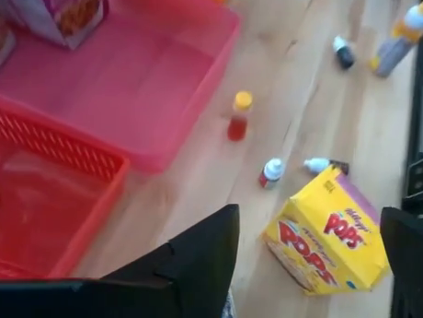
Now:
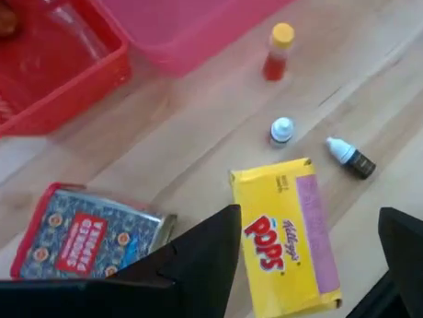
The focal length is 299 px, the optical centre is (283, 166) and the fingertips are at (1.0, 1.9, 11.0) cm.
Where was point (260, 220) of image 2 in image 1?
[331, 217]
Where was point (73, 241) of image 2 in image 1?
out of view
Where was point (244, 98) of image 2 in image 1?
[225, 162]
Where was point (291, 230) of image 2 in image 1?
[353, 213]
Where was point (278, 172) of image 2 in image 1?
[321, 181]
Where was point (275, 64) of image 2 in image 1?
[240, 125]
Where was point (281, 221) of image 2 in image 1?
[344, 211]
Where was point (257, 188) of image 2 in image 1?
[316, 197]
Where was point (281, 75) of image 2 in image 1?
[245, 132]
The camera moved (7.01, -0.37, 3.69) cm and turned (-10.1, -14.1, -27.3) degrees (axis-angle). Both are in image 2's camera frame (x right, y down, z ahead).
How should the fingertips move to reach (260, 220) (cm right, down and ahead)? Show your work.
Same point in image 1: (331, 217)
Lens distortion: small
Without the rotation = (331, 217) rotated by (10.1, 14.1, 27.3) degrees = (388, 202)
Parallax in x = 388 - 260 = 128 px
Pixels from centre = 388 - 283 = 105 px
Depth = (focal length * move right - pixels from centre * move ahead) / parallax = (299 * 7.01 - 105 * 3.69) / 128 = (2095.99 - 387.45) / 128 = 1708.54 / 128 = 13.3 cm
Right of the camera = (x - centre x) * depth / focal length = (260 - 283) * 13.3 / 299 = -1.0 cm
Down from the camera = (y - centre y) * depth / focal length = (220 - 166) * 13.3 / 299 = 2.4 cm
Offset = (right, down, depth) - fingertips = (-1.0, 2.4, 13.3) - (1.0, 1.9, 11.0) = (-2.0, 0.5, 2.3) cm
Between the fingers? no
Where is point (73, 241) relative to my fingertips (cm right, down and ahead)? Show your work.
Same point in image 1: out of view, so can't triangulate
Depth by eye ≈ 19.4 cm
Right of the camera ≈ -13.9 cm
Down from the camera ≈ 5.0 cm
Offset = (right, down, depth) - fingertips = (-13.9, 5.0, 19.4) - (1.0, 1.9, 11.0) = (-14.9, 3.1, 8.4) cm
Between the fingers? no
